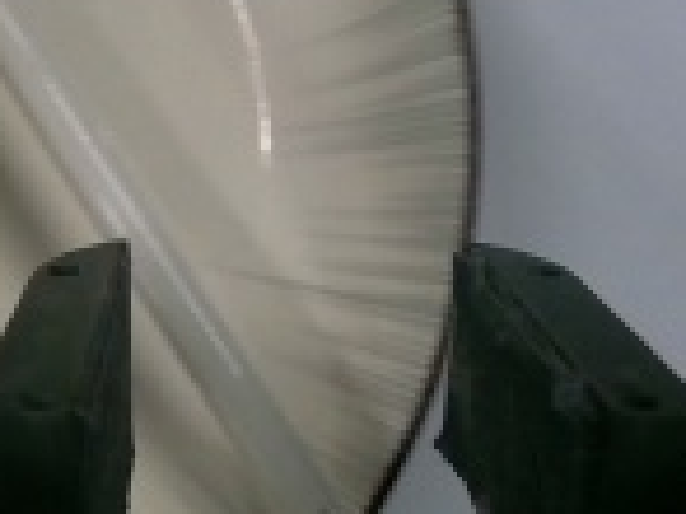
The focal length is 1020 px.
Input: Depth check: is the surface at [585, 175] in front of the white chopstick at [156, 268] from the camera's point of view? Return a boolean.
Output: False
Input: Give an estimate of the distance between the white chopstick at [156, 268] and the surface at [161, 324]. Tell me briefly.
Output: Somewhere around 0.3 in.
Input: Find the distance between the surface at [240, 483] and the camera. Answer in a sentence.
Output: It's 5.4 in away.
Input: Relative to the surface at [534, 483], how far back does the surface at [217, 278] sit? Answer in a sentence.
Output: It's 2.2 in farther away.
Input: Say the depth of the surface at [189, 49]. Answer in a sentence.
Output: It's about 5.5 in away.
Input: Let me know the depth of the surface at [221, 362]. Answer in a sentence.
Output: Its depth is about 5.5 in.
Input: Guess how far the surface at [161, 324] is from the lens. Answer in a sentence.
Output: I'd estimate 5.5 in.
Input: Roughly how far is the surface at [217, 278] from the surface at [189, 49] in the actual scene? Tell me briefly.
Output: approx 1.3 in
